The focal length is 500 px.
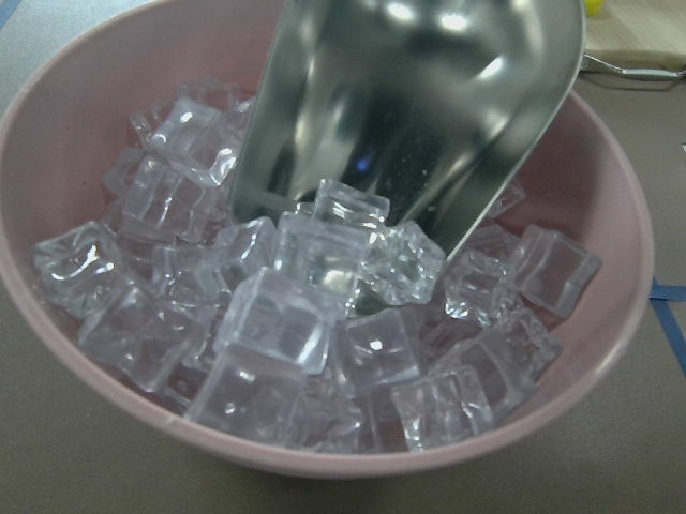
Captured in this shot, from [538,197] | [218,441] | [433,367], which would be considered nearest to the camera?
[218,441]

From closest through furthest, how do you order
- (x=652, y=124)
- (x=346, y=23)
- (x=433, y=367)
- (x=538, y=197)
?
(x=433, y=367)
(x=346, y=23)
(x=538, y=197)
(x=652, y=124)

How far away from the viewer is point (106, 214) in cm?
17.6

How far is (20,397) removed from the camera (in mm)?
191

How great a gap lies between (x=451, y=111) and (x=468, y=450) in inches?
4.77

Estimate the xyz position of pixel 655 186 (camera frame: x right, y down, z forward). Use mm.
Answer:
(203, -48, 323)

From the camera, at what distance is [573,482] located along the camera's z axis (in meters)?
0.20

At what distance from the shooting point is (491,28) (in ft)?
0.58

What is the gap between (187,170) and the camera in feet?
0.61

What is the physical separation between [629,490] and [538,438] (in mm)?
40

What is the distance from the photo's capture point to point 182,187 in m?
0.18

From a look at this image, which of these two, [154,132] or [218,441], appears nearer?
[218,441]

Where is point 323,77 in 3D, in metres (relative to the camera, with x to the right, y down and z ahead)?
(-0.007, -0.067, 0.182)

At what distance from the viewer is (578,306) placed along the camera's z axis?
0.567 feet

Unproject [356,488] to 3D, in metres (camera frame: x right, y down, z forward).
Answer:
(0.005, 0.087, 0.188)

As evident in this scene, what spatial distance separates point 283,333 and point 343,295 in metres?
0.03

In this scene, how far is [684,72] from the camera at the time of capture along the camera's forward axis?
40.3 cm

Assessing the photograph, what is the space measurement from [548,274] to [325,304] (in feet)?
0.27

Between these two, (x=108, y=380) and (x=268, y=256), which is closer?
(x=108, y=380)

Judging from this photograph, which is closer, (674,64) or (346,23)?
(346,23)

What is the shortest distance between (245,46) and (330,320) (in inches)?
5.26

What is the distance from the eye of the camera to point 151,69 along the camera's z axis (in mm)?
195

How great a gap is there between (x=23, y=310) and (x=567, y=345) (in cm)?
15.4
